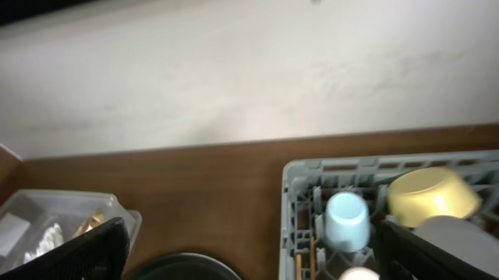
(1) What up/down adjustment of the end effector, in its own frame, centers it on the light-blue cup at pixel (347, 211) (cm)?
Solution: down: 18.6cm
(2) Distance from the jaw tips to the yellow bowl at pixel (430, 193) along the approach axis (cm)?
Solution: approximately 22.9cm
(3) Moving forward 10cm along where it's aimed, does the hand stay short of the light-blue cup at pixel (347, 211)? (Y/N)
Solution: Y
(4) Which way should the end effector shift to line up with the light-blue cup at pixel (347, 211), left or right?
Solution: right
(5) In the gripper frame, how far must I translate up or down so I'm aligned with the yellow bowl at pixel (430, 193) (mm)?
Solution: down: 152mm
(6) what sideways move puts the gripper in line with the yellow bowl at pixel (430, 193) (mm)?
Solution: right: 265mm
